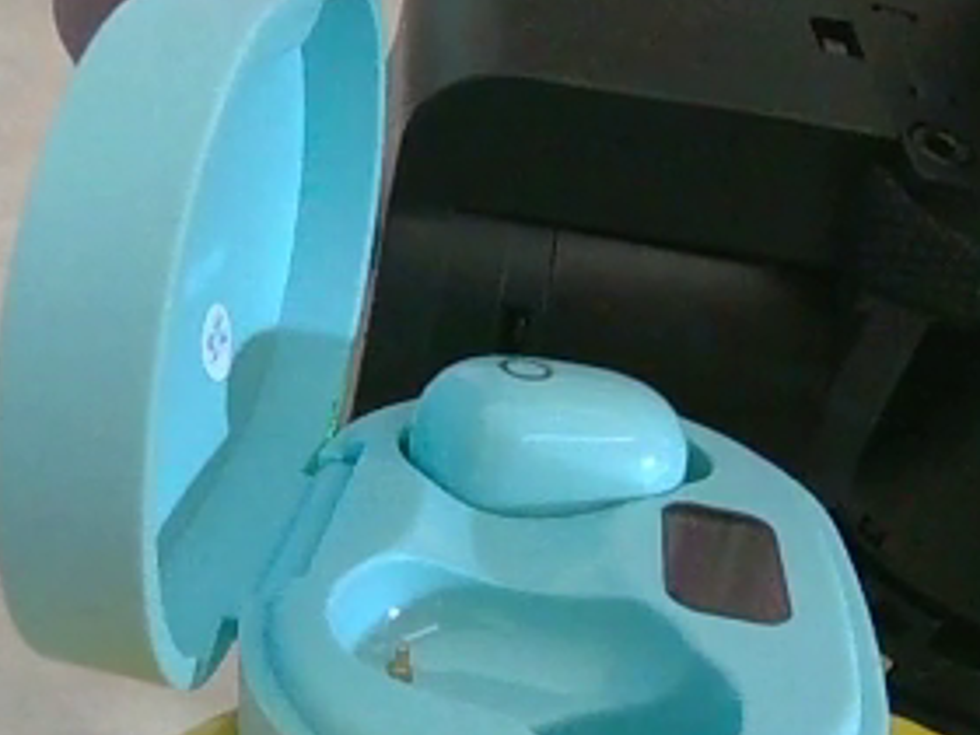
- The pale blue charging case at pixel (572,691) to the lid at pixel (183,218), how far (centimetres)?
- 3.9 cm.
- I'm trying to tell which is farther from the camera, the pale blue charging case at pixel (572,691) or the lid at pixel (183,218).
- The pale blue charging case.
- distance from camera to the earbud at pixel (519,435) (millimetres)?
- 97 mm.
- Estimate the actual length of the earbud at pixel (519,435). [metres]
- 0.020 m.
